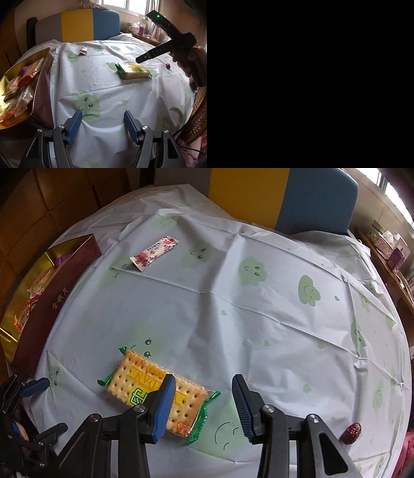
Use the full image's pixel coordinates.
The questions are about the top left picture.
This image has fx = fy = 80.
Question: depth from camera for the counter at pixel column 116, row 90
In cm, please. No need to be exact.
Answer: 16 centimeters or so.

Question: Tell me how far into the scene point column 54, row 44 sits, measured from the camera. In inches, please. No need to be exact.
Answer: Depth: 17 inches.

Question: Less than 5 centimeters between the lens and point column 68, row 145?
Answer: Nope

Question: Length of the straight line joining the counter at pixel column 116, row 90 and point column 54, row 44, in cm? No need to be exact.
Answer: Best guess: 57 centimeters.

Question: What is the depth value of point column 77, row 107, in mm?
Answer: I'd estimate 126 millimeters.

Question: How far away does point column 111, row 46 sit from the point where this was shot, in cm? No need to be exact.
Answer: 35 centimeters from the camera.

